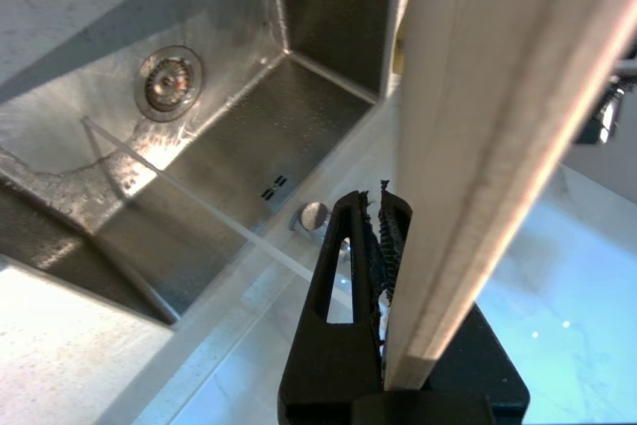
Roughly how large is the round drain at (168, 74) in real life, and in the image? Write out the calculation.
Actual size ≈ 10.9 cm
Opposite edges: (164, 121), (171, 46)
Size in pixels = √((171 − 164)² + (121 − 46)²) = 75 px
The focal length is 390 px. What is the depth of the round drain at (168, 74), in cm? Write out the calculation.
Distance from the camera = focal length × actual size ÷ size in pixels = 390 × 10.9 ÷ 75 = 56.7 cm
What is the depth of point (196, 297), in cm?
55.3
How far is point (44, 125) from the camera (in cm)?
42.6
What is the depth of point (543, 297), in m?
0.718
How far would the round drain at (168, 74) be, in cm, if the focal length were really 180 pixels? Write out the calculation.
Distance from the camera = focal length × actual size ÷ size in pixels = 180 × 10.9 ÷ 75 = 26.2 cm
